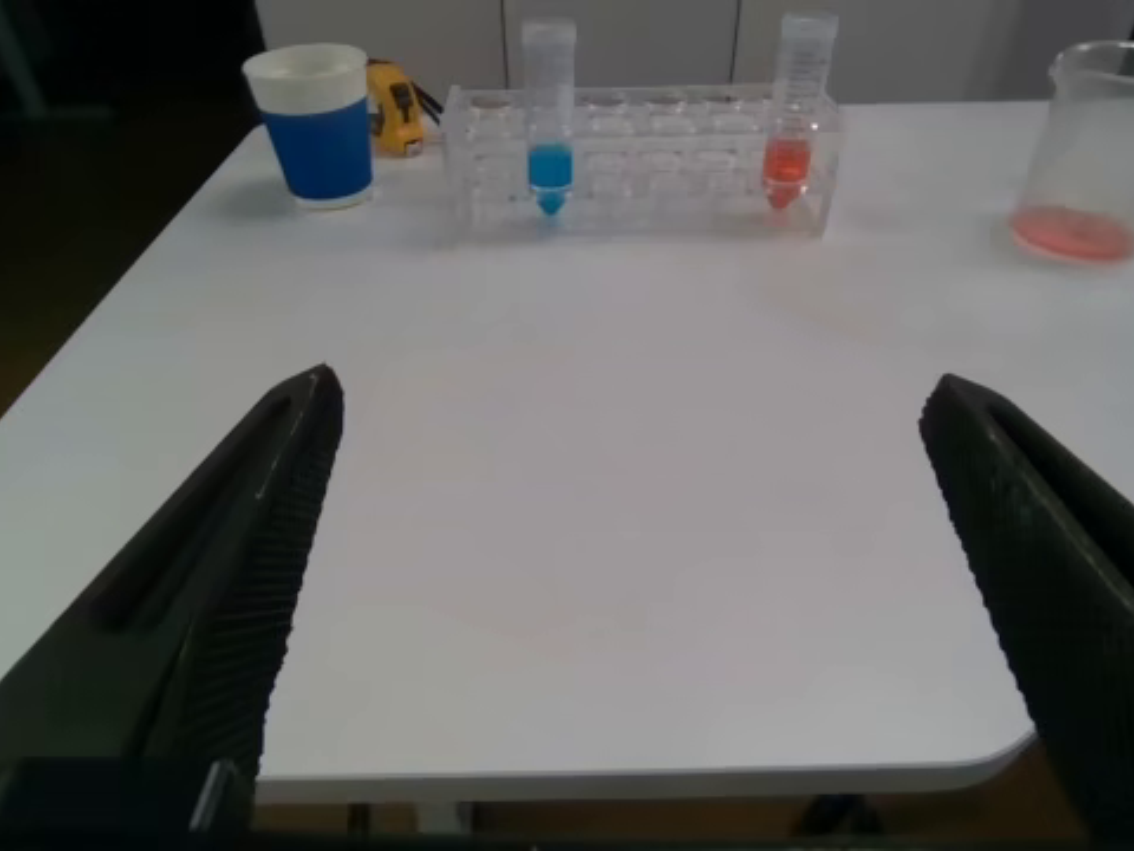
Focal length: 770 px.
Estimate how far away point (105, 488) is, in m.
0.325
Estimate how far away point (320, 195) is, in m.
0.518
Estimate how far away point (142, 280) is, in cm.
45.9
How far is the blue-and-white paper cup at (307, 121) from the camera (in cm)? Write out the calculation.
Real span ~ 10.7 cm
Edge pixels: (303, 47), (312, 207)
Apparent span = sqrt((312 - 303)**2 + (207 - 47)**2) = 160 px
Depth = focal length * real span / apparent span = 770 * 10.7 / 160 = 51.5 cm
